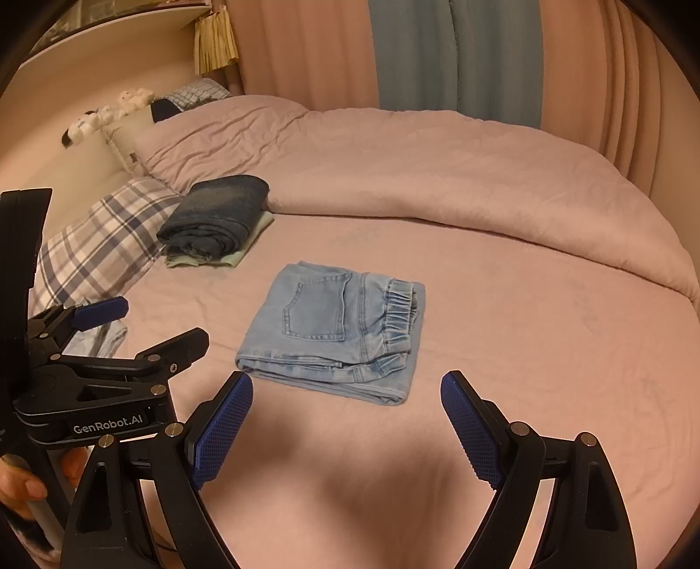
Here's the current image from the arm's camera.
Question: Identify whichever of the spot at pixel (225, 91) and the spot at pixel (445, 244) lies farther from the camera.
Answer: The spot at pixel (225, 91)

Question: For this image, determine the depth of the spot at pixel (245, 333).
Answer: Approximately 38.6 cm

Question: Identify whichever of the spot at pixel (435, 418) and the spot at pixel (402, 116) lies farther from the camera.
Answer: The spot at pixel (402, 116)

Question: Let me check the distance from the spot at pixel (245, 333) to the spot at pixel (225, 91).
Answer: Approximately 138.3 cm

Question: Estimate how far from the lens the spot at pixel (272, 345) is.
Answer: Approximately 32.3 cm

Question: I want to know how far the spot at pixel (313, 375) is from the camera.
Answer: Approximately 30.2 cm

